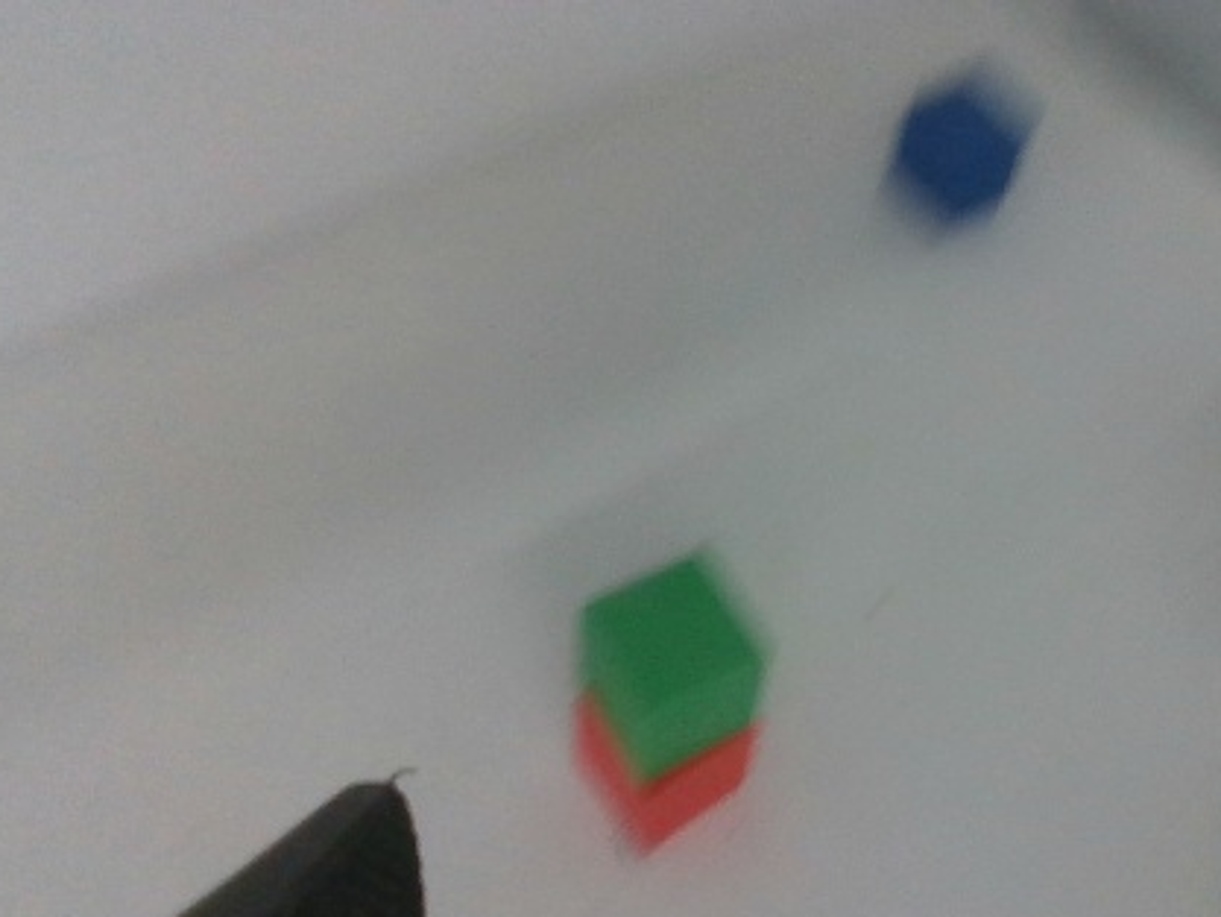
**What's the grasp width for the blue cube located at x=961, y=136? Reply in plain English.**
Close to 6.8 centimeters.

**In this picture, how far from the camera is the green cube located at x=669, y=646? Reply in plain English.**
Roughly 44.8 centimeters.

**Does the green cube located at x=669, y=646 fit in 9 centimeters of space side to side? (Y/N)**
Y

**From where this photo was taken, how far away is the blue cube located at x=961, y=136? Reply in plain English.**
The camera is 69.9 centimeters from the blue cube located at x=961, y=136.

